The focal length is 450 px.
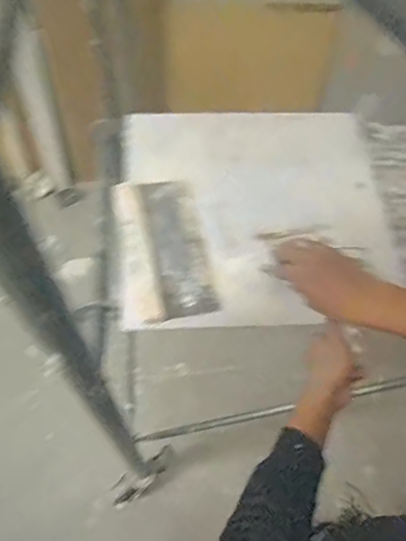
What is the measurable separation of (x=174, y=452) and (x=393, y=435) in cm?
72.5

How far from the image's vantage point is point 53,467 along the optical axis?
1.410 m

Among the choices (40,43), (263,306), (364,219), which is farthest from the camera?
(40,43)

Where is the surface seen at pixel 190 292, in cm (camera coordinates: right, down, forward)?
(-1.8, 3.2, 64.7)

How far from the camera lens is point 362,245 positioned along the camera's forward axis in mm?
722

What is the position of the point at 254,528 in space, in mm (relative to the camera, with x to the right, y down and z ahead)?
(52, 264, 440)

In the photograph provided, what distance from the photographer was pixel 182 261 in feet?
2.206

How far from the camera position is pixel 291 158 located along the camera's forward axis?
0.771m

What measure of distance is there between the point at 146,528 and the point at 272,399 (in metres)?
0.614

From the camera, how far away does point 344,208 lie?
751 mm

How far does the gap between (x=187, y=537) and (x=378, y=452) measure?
662 mm

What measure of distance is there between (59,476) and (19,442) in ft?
0.559

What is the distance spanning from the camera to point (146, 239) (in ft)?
2.217

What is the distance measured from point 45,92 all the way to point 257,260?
131.0 cm

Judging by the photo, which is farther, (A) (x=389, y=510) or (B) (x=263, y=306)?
(A) (x=389, y=510)

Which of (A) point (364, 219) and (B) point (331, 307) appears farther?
(A) point (364, 219)

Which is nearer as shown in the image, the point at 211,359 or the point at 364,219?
the point at 364,219

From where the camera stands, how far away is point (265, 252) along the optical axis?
2.303 feet

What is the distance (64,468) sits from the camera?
141.2 centimetres

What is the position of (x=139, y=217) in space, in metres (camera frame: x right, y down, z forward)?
(-0.096, -0.080, 0.694)

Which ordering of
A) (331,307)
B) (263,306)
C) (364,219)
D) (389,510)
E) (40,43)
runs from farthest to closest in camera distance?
(40,43)
(389,510)
(364,219)
(263,306)
(331,307)

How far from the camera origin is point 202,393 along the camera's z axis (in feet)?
5.068

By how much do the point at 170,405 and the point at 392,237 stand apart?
982mm
